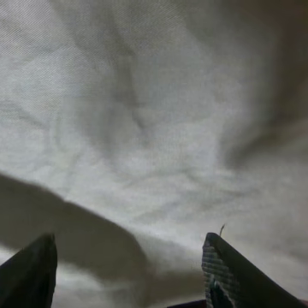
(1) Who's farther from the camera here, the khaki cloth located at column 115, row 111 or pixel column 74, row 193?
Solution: pixel column 74, row 193
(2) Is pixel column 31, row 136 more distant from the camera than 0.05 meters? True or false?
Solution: true
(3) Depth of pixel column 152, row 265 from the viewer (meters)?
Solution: 0.163 meters
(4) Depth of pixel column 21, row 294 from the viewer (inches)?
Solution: 2.5 inches
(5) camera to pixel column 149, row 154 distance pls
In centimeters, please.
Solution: 11.2 centimeters
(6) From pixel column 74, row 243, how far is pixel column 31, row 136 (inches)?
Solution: 2.8 inches
